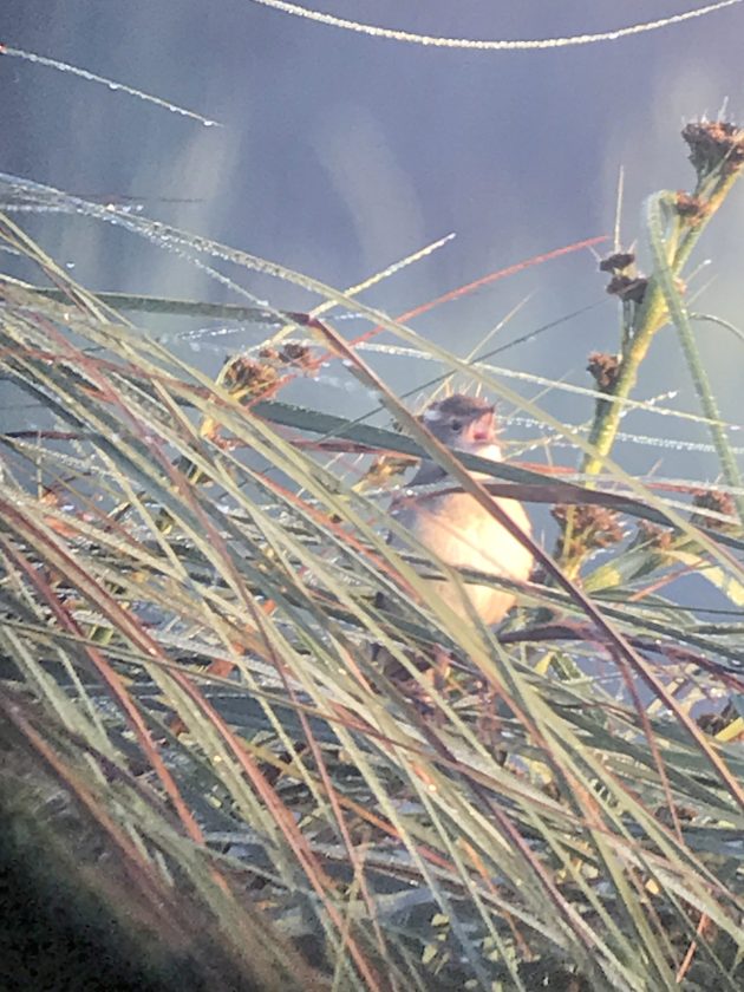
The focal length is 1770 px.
Estimate the physical length of the dried flower head @ column 587, row 527 from the picture. 25 millimeters.
How far is the dried flower head @ column 587, row 527 from me, looking through this camera? 616 millimeters.
